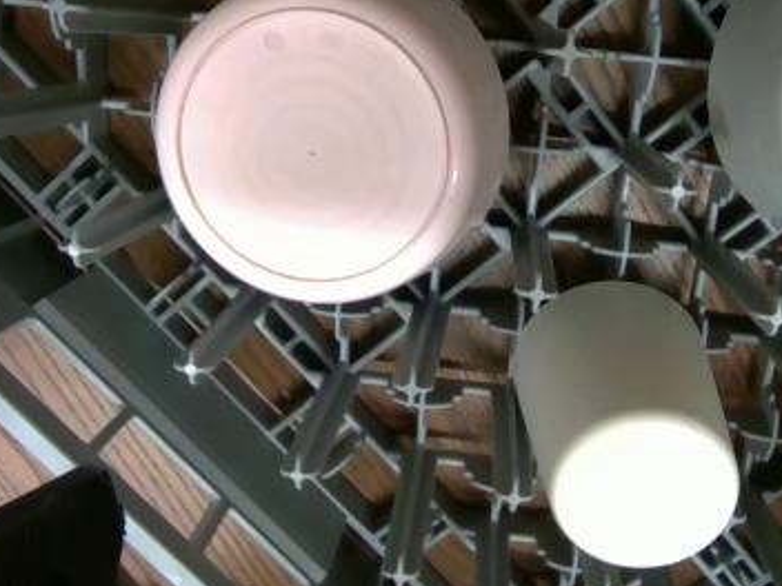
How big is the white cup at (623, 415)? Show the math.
Real size ≈ 9.8 cm
Endpoints: (584, 288), (668, 562)
Size in pixels = √((668 − 584)² + (562 − 288)²) = 287 px
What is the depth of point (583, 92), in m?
0.281
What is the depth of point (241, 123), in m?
0.208
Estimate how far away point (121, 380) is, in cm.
27.9
